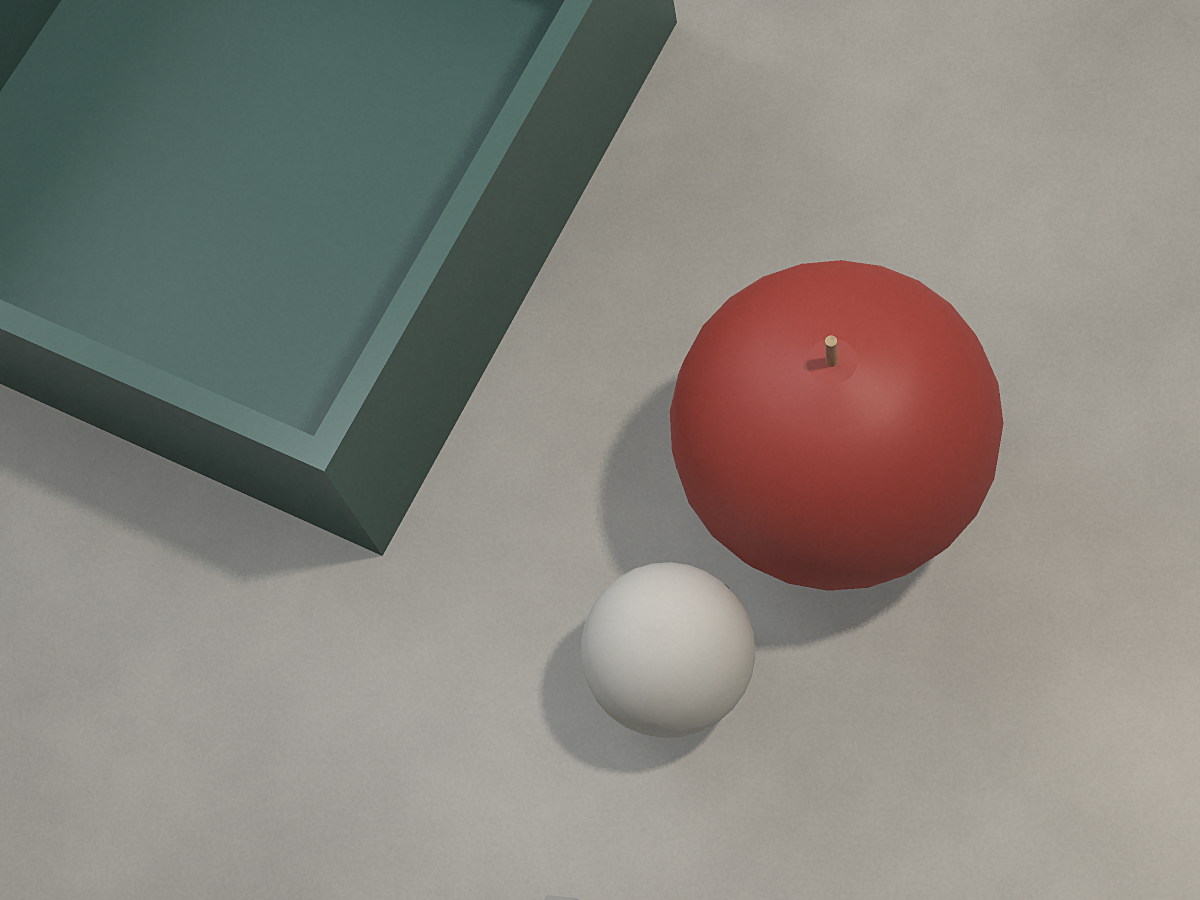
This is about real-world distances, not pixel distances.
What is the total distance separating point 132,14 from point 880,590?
26.8 centimetres

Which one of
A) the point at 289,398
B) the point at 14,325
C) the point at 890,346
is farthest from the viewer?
the point at 289,398

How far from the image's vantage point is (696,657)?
17.03 inches

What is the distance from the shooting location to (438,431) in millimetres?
493

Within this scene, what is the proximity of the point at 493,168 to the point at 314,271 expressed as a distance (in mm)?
79

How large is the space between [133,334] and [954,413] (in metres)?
0.222

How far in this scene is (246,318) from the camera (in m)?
0.518

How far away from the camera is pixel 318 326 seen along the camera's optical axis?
1.688 ft

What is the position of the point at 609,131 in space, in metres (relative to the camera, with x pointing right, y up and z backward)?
(0.003, 0.084, -0.524)

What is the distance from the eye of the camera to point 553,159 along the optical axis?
0.494 meters

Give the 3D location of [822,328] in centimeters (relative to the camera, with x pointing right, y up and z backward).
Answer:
(4.8, 2.6, -42.4)

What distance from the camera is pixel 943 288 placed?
499 millimetres

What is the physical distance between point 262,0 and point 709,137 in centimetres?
13.5

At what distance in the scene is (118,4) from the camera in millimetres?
562

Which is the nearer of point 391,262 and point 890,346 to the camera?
point 890,346

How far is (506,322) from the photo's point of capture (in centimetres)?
50.8

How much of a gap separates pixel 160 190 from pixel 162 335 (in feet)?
0.144

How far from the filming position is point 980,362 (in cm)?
43.4

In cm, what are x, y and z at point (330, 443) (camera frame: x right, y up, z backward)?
(-6.0, 0.1, -44.1)

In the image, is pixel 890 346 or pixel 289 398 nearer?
pixel 890 346

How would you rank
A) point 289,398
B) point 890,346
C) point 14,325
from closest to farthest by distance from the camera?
point 890,346 → point 14,325 → point 289,398

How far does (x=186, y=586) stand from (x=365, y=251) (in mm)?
99

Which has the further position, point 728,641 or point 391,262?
point 391,262
